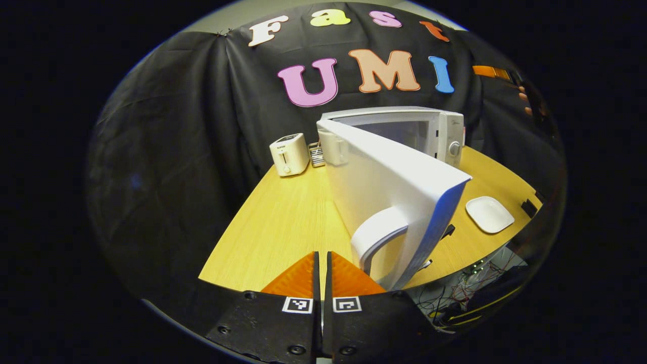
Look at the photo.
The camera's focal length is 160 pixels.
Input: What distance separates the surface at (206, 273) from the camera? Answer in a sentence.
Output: From where the picture was taken, the surface at (206, 273) is about 251 millimeters away.
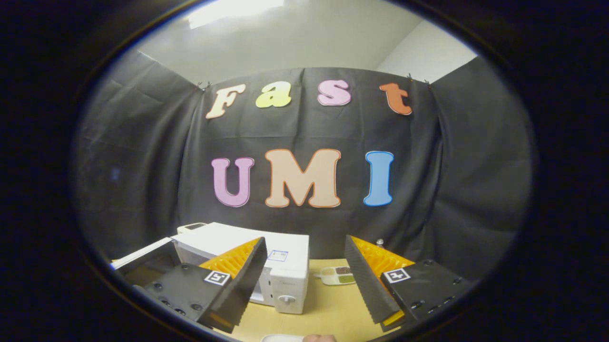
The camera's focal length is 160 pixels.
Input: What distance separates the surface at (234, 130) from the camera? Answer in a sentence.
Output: From where the picture was taken, the surface at (234, 130) is about 771 millimeters away.
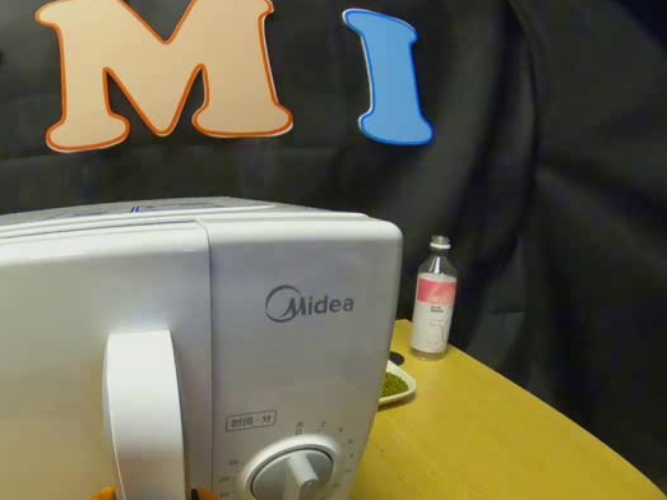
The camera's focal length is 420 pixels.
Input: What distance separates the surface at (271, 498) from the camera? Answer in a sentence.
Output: From where the picture was taken, the surface at (271, 498) is about 131 millimeters away.
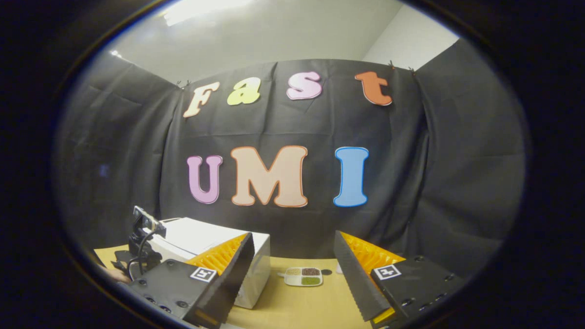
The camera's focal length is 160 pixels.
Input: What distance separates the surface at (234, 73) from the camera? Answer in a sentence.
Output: From where the picture was taken, the surface at (234, 73) is about 822 millimeters away.
